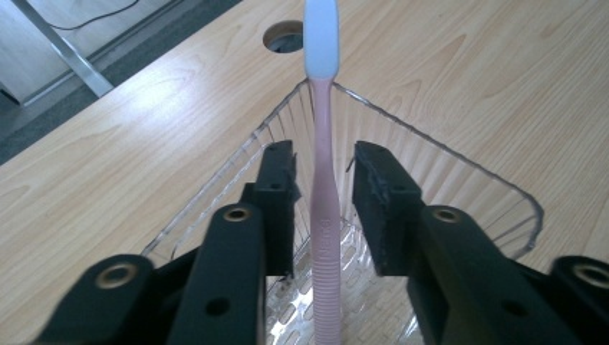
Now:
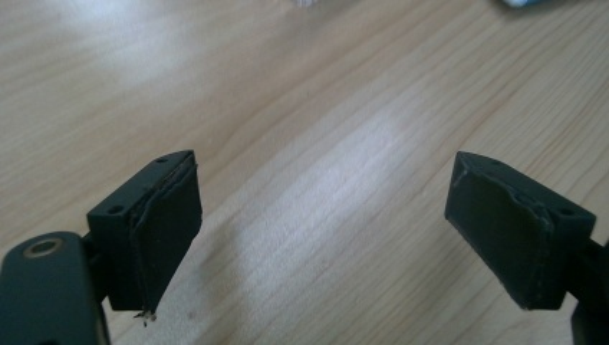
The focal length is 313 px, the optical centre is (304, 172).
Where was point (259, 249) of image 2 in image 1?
out of view
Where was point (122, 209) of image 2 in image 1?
on the gripper
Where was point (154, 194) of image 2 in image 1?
on the gripper
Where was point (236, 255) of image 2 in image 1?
out of view
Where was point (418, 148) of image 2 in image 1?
out of view
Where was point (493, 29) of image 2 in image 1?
out of view
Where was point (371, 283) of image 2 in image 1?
out of view
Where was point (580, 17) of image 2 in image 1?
out of view
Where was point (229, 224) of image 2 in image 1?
out of view
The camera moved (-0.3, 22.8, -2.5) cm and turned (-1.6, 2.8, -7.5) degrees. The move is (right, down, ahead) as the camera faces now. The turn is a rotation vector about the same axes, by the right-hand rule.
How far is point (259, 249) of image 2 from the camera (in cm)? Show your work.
In image 1: out of view, so can't triangulate
Depth by eye: about 11.8 cm
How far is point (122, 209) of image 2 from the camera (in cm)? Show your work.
In image 1: it moves with the camera, so can't triangulate
Depth by eye: about 6.4 cm
